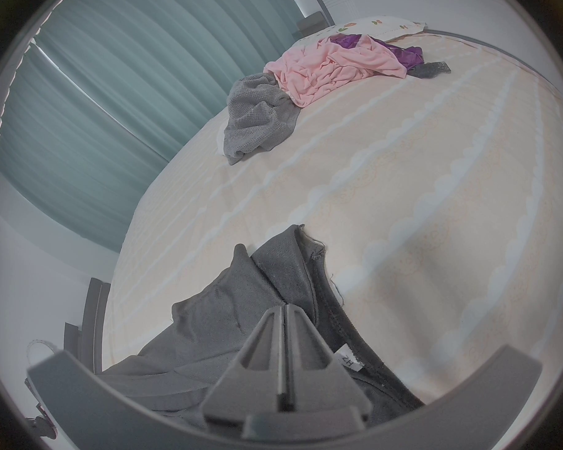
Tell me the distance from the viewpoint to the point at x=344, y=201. 13.6 centimeters
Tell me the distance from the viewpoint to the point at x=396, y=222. 10.5 centimeters
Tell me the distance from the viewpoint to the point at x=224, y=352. 11.3 centimeters
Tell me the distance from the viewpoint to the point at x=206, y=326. 13.3 centimeters
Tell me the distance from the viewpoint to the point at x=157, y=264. 28.2 centimeters
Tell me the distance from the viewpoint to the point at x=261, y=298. 11.8 centimeters
